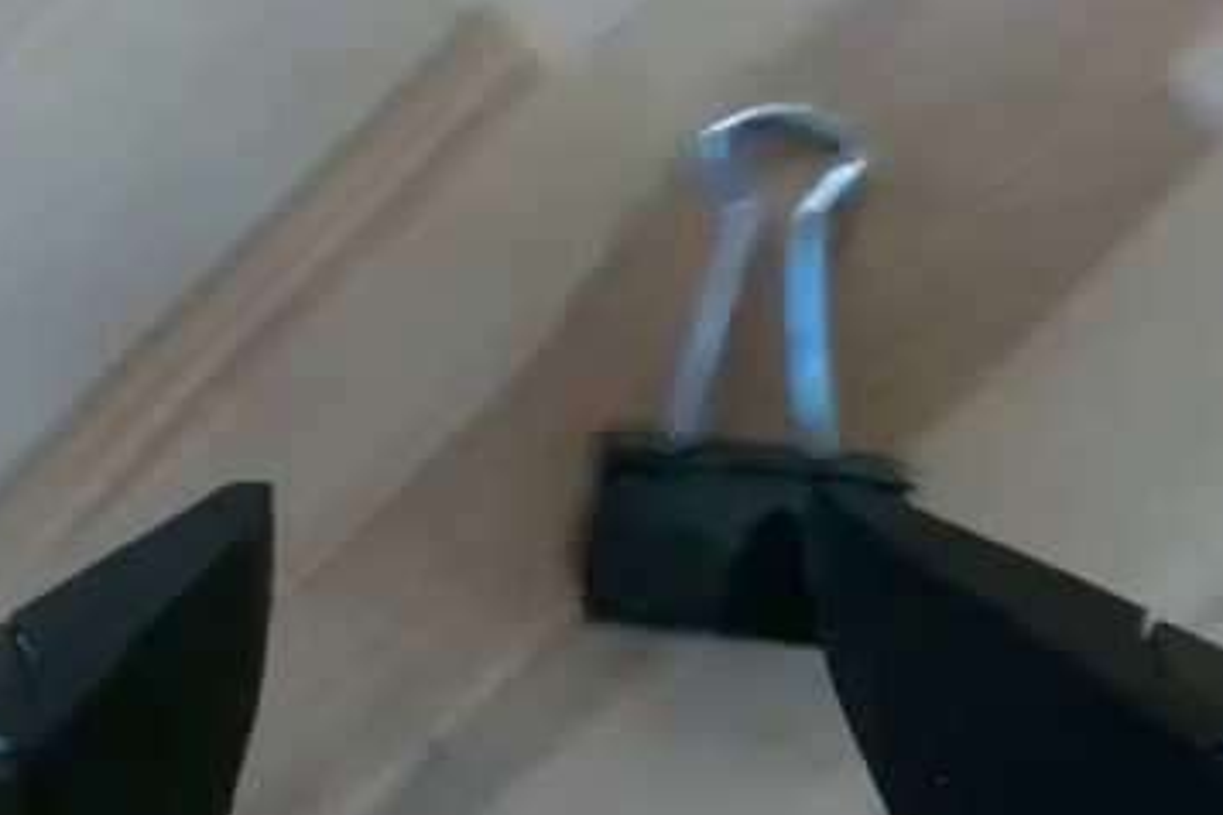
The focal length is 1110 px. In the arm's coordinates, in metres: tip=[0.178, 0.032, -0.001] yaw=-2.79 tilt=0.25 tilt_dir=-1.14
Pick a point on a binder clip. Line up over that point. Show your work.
Binder clip: at (731, 481)
Going straight down, the gripper lands at: (554, 493)
Error right in the image ≈ 0.020 m
Error up in the image ≈ 0.001 m
Image right, in the arm's axes = (cos(yaw), sin(yaw)) = (cos(-2.79), sin(-2.79)) = (-0.939, -0.344)
Image up, in the arm's axes = (-sin(yaw), cos(yaw)) = (0.344, -0.939)
Move = error right * image right + error up * image up = 0.020 * (-0.939, -0.344) + 0.001 * (0.344, -0.939) = (-0.018, -0.008) m
New position = tip + move = (0.178, 0.032) + (-0.018, -0.008) = (0.160, 0.024) m
Distance to move = sqrt((-0.018)^2 + (-0.008)^2) = 0.01970 m
Lined up to begin with (within 0.02 m)? 0.01970 < 0.02, so yes
